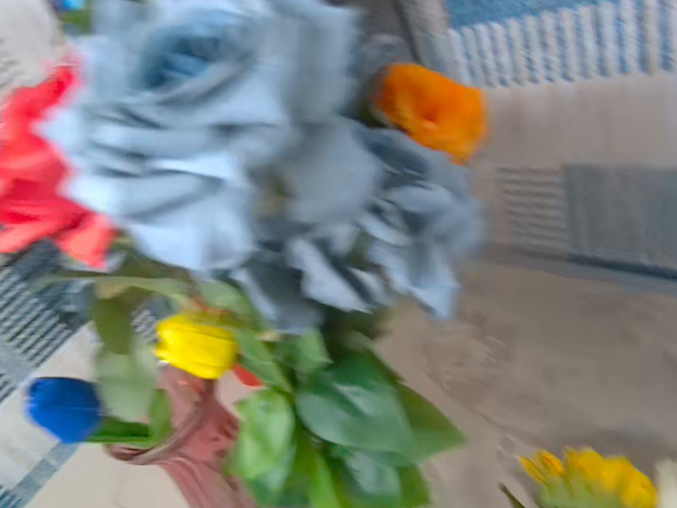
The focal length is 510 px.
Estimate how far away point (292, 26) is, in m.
0.143
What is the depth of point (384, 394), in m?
0.241
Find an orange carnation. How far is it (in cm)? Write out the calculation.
Location: (435, 108)
Edge pixels: (380, 82), (485, 135)
Span in the image = sqrt((485 - 380)^2 + (135 - 82)^2) = 118 px
True span ≈ 6.1 cm
Distance from the camera = focal length * true span / span in the image = 510 * 6.1 / 118 = 26.4 cm
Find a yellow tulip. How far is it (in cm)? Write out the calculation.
Location: (198, 348)
Edge pixels: (156, 325), (235, 360)
Span in the image = sqrt((235 - 156)^2 + (360 - 325)^2) = 86 px
True span ≈ 4.7 cm
Distance from the camera = focal length * true span / span in the image = 510 * 4.7 / 86 = 27.9 cm
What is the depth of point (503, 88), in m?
0.509
